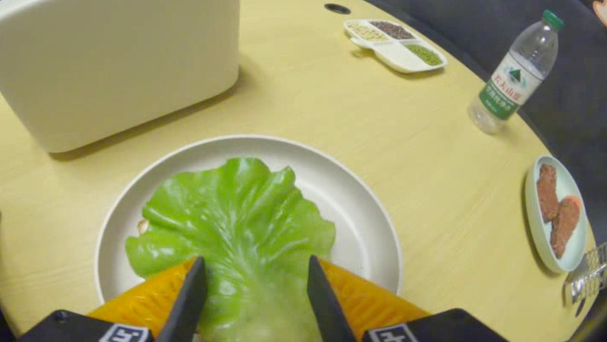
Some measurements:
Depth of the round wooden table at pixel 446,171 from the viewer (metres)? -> Around 0.278 metres.
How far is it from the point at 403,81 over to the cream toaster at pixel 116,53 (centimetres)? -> Around 34.7 centimetres.
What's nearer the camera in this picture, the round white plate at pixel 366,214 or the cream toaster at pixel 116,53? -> The cream toaster.
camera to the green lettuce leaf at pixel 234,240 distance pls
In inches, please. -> Around 5.5 inches.
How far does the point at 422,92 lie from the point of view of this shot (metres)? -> Around 0.349 metres.
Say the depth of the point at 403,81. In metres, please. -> Around 0.355 metres.
